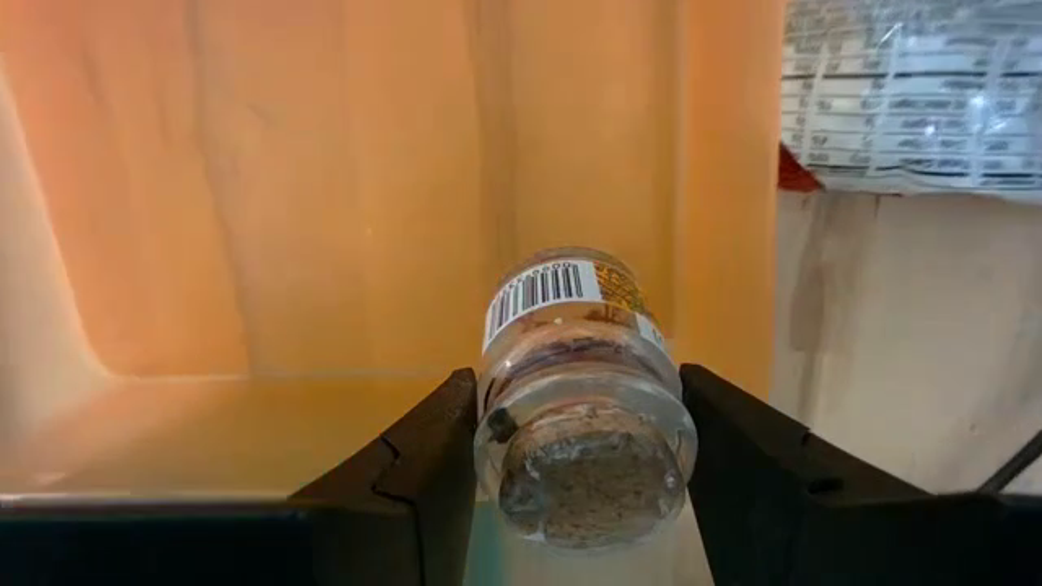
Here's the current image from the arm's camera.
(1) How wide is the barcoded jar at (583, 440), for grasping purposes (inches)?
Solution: 1.4 inches
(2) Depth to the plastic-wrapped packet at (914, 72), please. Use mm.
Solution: 116 millimeters
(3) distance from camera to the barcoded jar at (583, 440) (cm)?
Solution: 7.9 centimeters
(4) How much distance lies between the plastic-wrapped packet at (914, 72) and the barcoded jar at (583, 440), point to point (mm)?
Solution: 112 millimeters
